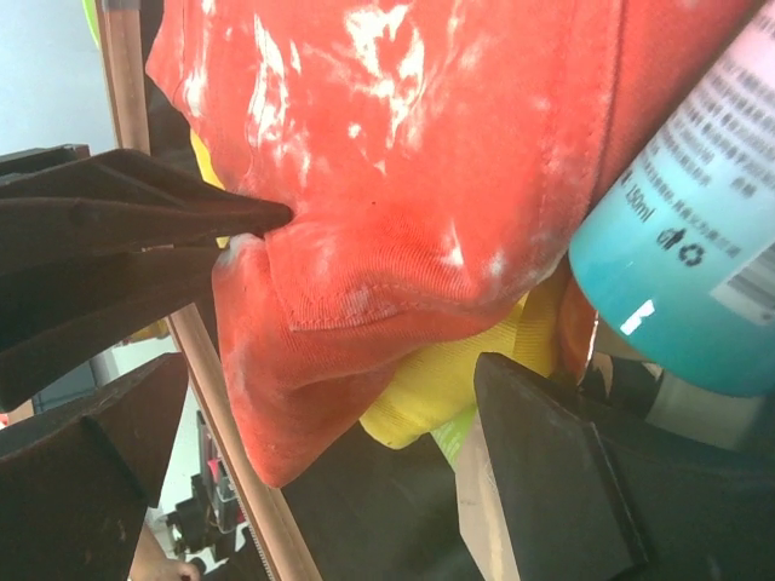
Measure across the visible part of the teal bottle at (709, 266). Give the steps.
True size ≈ 4.8 cm
Opposite edges: (709, 68), (709, 389)
Size in pixels = 389 - 68 = 321 px
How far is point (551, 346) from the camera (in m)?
0.15
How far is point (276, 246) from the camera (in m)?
0.17
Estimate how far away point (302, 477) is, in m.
0.28
